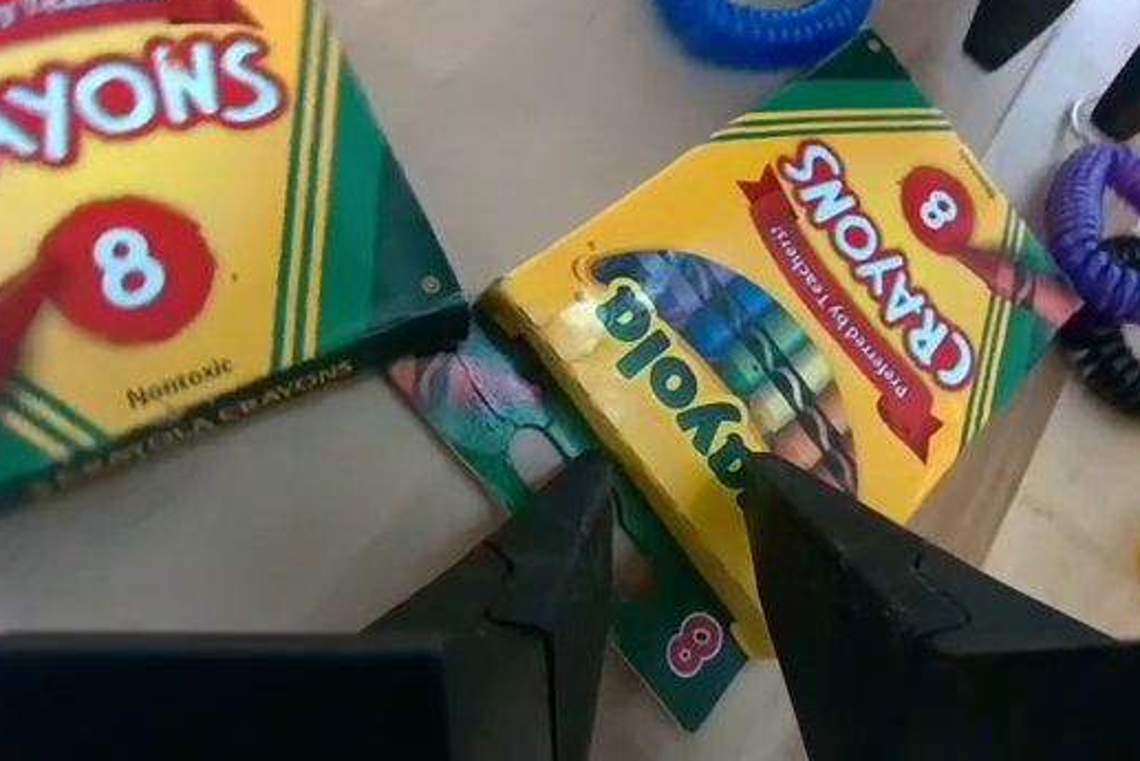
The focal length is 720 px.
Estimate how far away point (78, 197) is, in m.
0.082
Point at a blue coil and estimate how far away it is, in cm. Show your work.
Location: (744, 36)
Edge pixels: (662, 17), (865, 17)
Size in pixels = 865 - 662 = 203 px
True size ~ 3.8 cm
Depth = focal length * true size / size in pixels = 720 * 3.8 / 203 = 13.5 cm
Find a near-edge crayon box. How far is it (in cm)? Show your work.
Location: (808, 305)
Edge pixels: (676, 161), (927, 493)
Size in pixels = sqrt((927 - 676)**2 + (493 - 161)**2) = 416 px
True size ~ 6.4 cm
Depth = focal length * true size / size in pixels = 720 * 6.4 / 416 = 11.1 cm
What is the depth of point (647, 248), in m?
0.103
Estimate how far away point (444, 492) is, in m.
0.097
